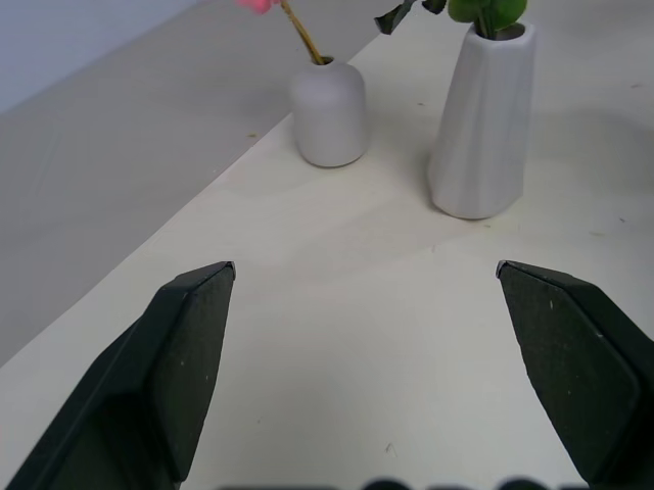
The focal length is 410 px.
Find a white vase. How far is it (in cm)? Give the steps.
Pixel: (475, 173)
Edge pixels: (442, 116), (527, 125)
Apparent span = √((527 − 442)² + (125 − 116)²) = 85 px
True span ≈ 5.9 cm
Depth = focal length × true span / apparent span = 410 × 5.9 / 85 = 28.5 cm
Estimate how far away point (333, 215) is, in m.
0.357
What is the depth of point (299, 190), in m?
0.384
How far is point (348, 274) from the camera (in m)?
0.316
